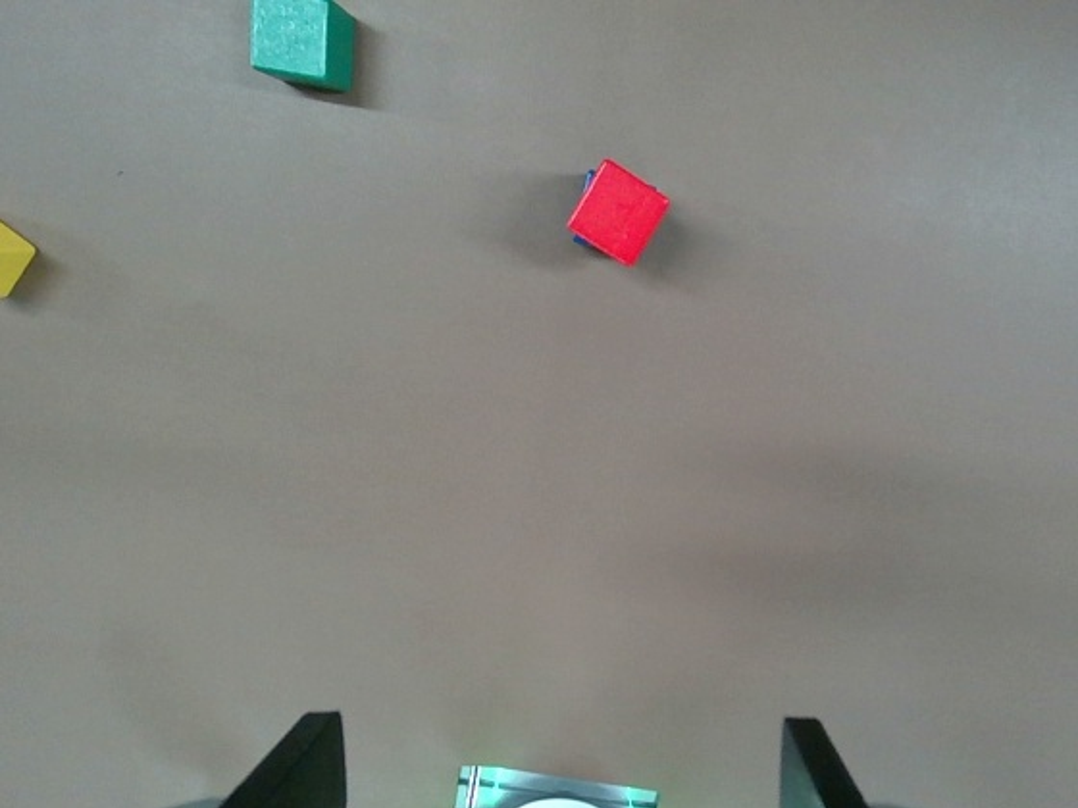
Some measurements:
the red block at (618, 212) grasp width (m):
0.05
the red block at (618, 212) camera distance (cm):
48
